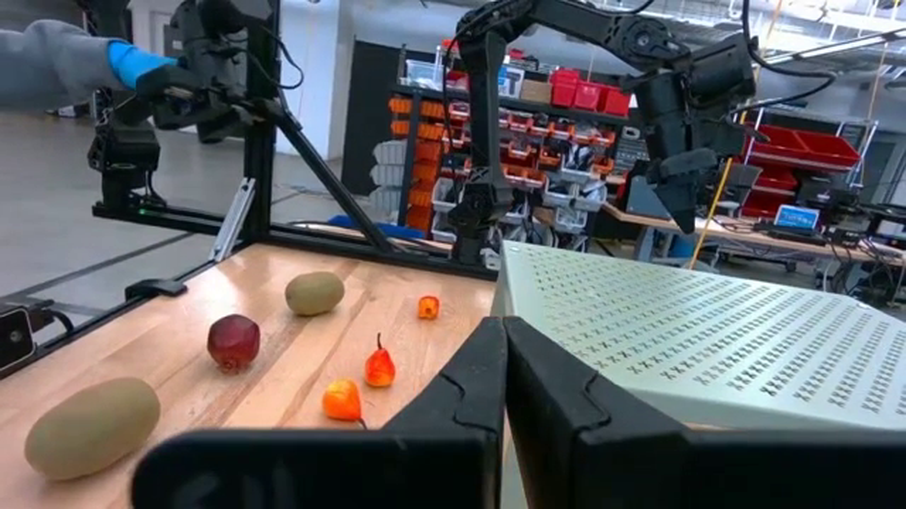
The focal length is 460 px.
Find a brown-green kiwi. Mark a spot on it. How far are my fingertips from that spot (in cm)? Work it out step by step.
Where the fingertips would meet: pixel (499, 335), depth ≈ 10.9 cm
Brown-green kiwi: pixel (99, 424), depth ≈ 28.2 cm
Forward = object depth - fingertip depth = 28.2 - 10.9 = 17.3 cm
Right of the fingertips ≈ -23.2 cm
Down from the fingertips ≈ 8.6 cm
Distance = sqrt(forward^2 + right^2 + down^2) = sqrt(17.3^2 + (-23.2)^2 + 8.6^2) = 30.2 cm
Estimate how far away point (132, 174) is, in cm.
75.7
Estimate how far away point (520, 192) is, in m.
2.468
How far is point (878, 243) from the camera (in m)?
2.611
